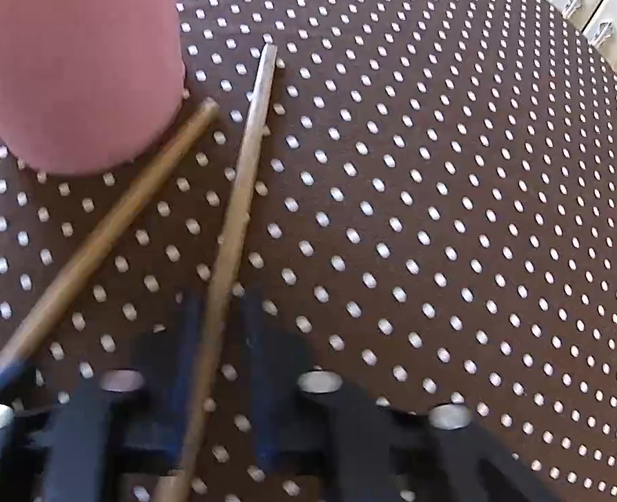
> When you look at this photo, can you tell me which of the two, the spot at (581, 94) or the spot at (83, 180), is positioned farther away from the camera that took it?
the spot at (581, 94)
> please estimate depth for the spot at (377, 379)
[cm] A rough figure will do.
13 cm
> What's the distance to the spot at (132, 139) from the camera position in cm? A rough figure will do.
13 cm
